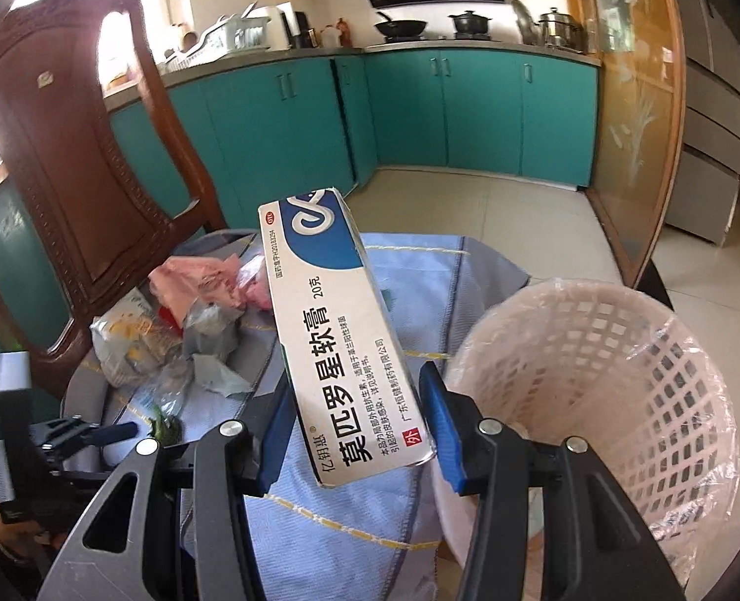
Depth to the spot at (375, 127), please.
1571 millimetres

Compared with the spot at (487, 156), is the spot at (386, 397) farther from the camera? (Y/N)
N

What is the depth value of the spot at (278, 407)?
88 millimetres

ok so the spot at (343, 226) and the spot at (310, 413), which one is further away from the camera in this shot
the spot at (343, 226)

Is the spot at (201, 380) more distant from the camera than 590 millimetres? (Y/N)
N

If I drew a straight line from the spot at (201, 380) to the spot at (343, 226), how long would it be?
229 millimetres

